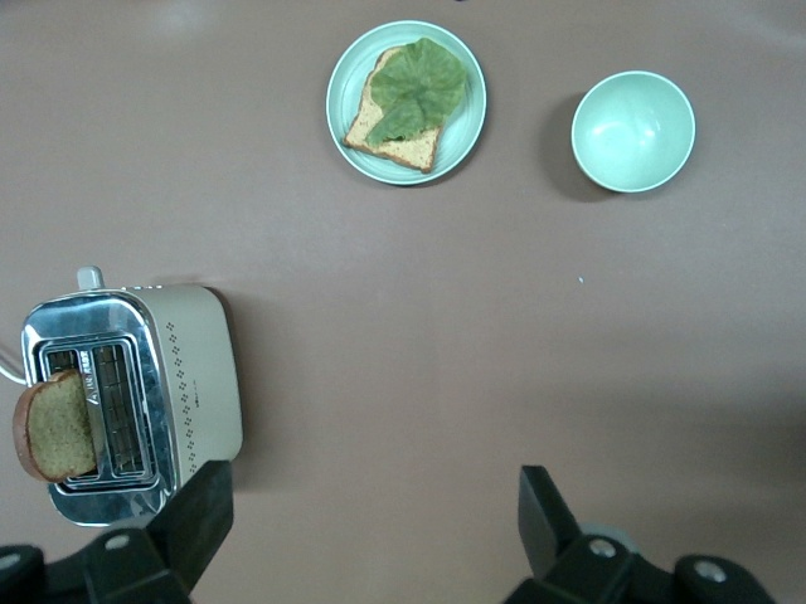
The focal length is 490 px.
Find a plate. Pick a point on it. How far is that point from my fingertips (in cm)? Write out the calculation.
Where the fingertips would meet: at (376, 491), depth ≈ 16.4 cm
Plate: at (462, 128), depth ≈ 61.2 cm
Ahead = object depth - fingertip depth = 61.2 - 16.4 = 44.8 cm
Right of the fingertips ≈ 8.1 cm
Down from the fingertips ≈ -28.7 cm
Total distance = √(ahead² + right² + down²) = √(44.8² + 8.1² + (-28.7)²) = 53.8 cm
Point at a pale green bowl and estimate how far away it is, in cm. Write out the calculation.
Position in the image: (634, 120)
Edges: (572, 131), (694, 131)
Apparent span = 694 - 572 = 122 px
Physical span ≈ 13.4 cm
Depth = focal length × physical span / apparent span = 490 × 13.4 / 122 = 53.8 cm
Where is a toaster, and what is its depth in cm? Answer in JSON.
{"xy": [149, 346], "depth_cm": 49.7}
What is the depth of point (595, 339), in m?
0.623
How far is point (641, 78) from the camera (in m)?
0.554
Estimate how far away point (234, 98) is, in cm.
64.8
